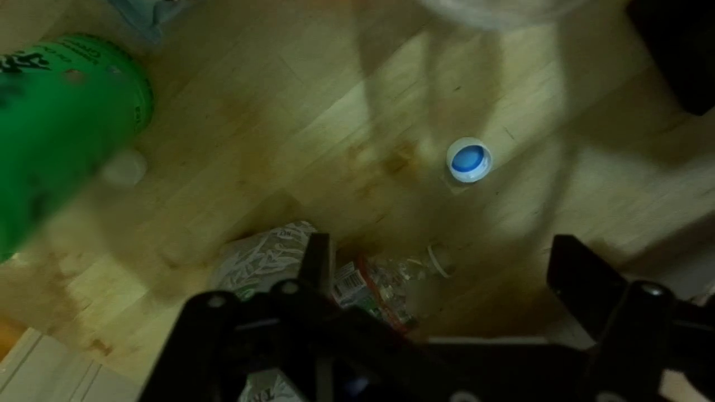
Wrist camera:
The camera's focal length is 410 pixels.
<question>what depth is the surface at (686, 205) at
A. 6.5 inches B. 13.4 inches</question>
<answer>B.</answer>
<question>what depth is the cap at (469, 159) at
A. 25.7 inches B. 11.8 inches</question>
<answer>B.</answer>
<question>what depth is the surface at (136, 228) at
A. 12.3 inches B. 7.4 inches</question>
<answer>A.</answer>
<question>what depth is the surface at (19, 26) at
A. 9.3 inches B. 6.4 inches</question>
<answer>A.</answer>
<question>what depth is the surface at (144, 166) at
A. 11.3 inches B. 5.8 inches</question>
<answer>A.</answer>
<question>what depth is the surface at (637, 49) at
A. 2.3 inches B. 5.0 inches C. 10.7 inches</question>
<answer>C.</answer>
